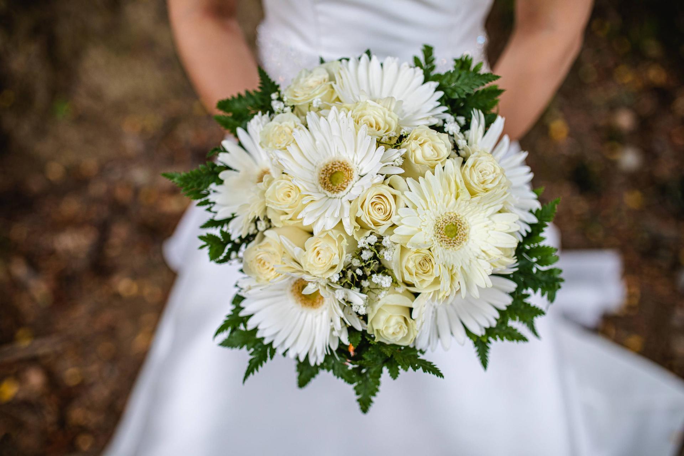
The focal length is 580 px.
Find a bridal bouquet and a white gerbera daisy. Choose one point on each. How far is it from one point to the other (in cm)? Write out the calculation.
Bridal bouquet: at (373, 219), depth ≈ 44.7 cm
White gerbera daisy: at (455, 229), depth ≈ 46.8 cm
Offset in the image plane ≈ 6.9 cm
Depth offset = 46.8 − 44.7 = 2.1 cm
Total distance = √(offset in the image plane² + depth offset²) = √(6.9² + 2.1²) = 7.2 cm
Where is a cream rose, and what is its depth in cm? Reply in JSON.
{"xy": [269, 253], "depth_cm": 47.5}
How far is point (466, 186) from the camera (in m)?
0.463
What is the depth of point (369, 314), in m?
0.469
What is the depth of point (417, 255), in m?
0.447
